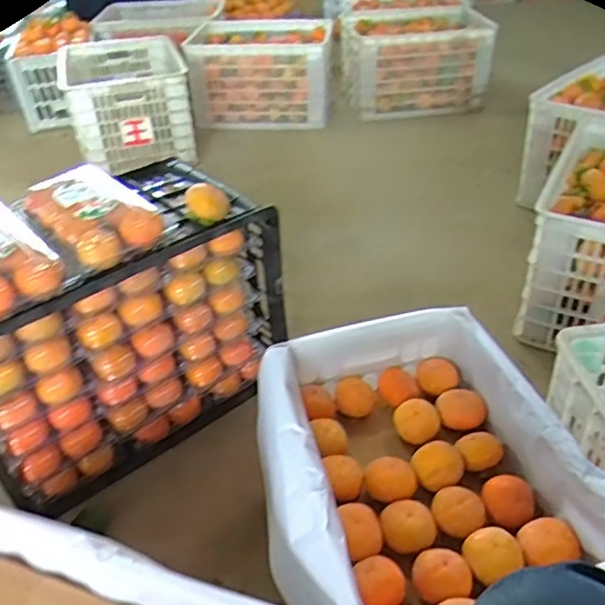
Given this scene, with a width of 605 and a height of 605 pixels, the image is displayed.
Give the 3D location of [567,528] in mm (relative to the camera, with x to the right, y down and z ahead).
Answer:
(280, 239, 639)

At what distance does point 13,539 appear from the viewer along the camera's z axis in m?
0.603

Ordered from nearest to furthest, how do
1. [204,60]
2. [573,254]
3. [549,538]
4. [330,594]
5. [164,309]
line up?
1. [330,594]
2. [549,538]
3. [164,309]
4. [573,254]
5. [204,60]

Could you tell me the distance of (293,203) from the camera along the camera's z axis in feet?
6.062

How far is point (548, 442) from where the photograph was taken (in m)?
0.655

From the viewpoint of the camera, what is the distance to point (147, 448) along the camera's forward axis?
0.940m

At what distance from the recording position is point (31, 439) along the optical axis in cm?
81.0

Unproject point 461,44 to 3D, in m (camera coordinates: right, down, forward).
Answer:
(0.456, -0.743, 1.741)

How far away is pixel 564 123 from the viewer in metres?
1.266

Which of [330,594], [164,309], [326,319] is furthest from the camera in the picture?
[326,319]

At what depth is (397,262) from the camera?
4.451ft

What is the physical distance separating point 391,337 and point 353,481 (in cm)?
20.7

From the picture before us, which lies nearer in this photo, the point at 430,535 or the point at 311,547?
the point at 311,547

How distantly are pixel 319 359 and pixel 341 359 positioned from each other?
0.099 feet

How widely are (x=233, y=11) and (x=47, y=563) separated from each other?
2.199m

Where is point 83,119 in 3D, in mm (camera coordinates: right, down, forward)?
(-572, -477, 1578)

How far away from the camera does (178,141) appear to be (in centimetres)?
164.8

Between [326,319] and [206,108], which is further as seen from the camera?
[206,108]

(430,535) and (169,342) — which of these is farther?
(169,342)

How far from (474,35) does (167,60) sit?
906mm

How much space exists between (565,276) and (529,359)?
7.76 inches

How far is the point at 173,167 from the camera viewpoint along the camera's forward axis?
1.031 meters

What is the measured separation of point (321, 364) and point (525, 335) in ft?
1.535
